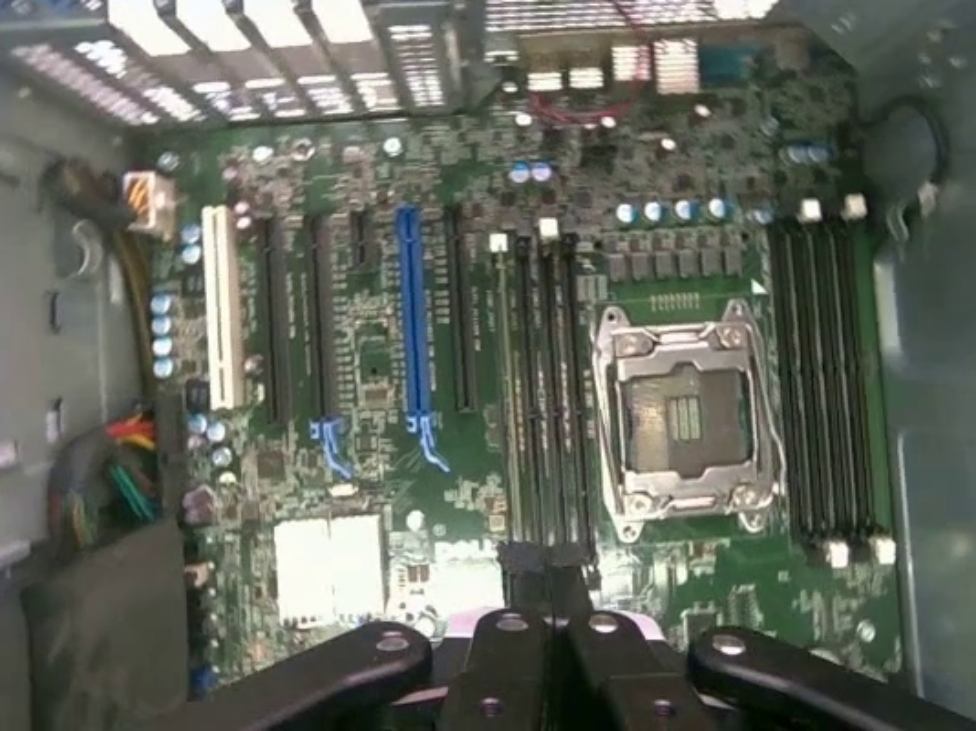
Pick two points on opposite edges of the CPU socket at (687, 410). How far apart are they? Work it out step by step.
True size ≈ 8.4 cm
Opposite edges: (680, 324), (696, 517)
Size in pixels = √((696 − 680)² + (517 − 324)²) = 194 px
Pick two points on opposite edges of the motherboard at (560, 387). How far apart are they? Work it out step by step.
True size ≈ 30.5 cm
Opposite edges: (191, 413), (877, 365)
Size in pixels = √((877 − 191)² + (413 − 365)²) = 688 px
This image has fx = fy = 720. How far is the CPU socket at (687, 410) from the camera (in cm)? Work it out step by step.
Depth = focal length × true size / size in pixels = 720 × 8.4 / 194 = 31.2 cm
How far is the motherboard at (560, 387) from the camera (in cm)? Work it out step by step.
Depth = focal length × true size / size in pixels = 720 × 30.5 / 688 = 31.9 cm
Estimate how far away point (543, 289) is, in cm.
31.5
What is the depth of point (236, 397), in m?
0.305
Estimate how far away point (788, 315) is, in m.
0.320
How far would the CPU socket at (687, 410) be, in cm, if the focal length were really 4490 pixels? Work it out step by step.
Depth = focal length × true size / size in pixels = 4490 × 8.4 / 194 = 194.4 cm
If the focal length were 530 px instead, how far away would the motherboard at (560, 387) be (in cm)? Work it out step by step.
Depth = focal length × true size / size in pixels = 530 × 30.5 / 688 = 23.5 cm
